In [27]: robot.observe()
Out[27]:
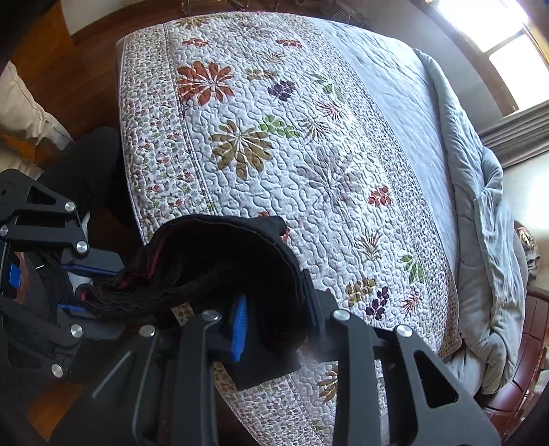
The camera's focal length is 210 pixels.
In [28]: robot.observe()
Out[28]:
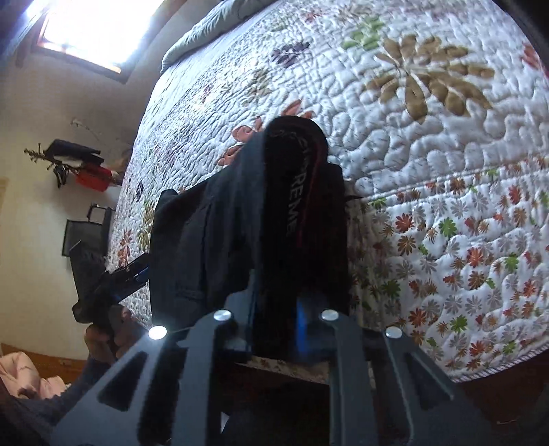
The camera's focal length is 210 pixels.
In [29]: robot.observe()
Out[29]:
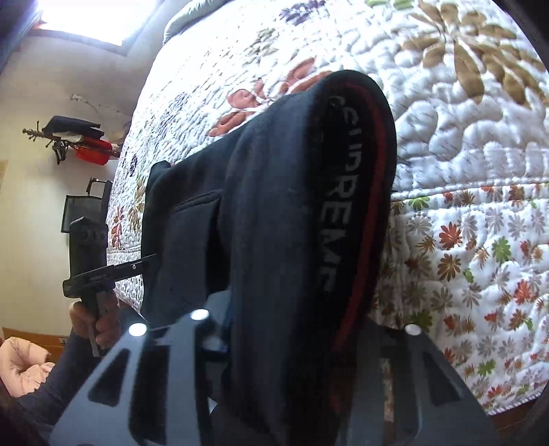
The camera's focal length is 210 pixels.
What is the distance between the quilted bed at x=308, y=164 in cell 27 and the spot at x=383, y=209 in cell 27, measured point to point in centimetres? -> 24.1
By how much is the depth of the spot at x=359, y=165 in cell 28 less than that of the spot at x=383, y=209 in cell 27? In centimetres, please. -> 36.7
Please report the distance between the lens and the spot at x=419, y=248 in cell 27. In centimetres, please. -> 53.8
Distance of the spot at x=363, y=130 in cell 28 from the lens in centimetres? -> 15.0
